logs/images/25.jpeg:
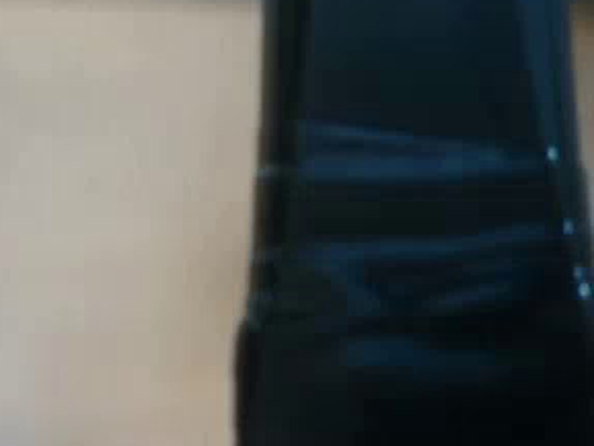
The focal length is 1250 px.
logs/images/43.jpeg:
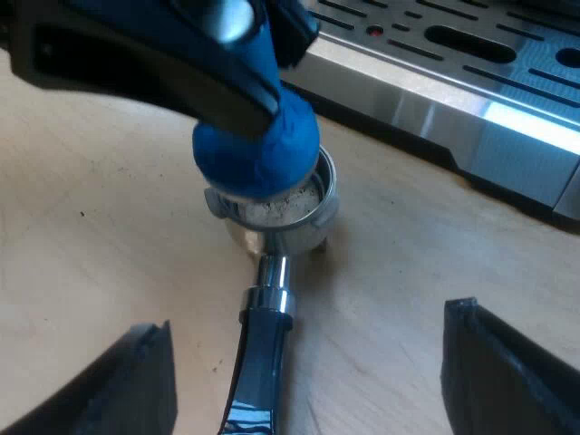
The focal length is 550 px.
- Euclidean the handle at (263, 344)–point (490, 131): 0.168 meters.
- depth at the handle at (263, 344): 0.247 meters.
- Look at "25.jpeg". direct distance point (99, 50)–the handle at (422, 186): 0.176 meters.
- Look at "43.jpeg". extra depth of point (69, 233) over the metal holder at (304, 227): 0.082 meters.
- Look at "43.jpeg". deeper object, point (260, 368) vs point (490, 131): Point (490, 131).
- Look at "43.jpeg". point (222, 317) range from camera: 0.295 meters.
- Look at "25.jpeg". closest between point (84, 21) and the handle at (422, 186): The handle at (422, 186).
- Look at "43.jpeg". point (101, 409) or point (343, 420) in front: Point (101, 409).
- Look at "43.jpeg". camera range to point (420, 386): 0.267 meters.
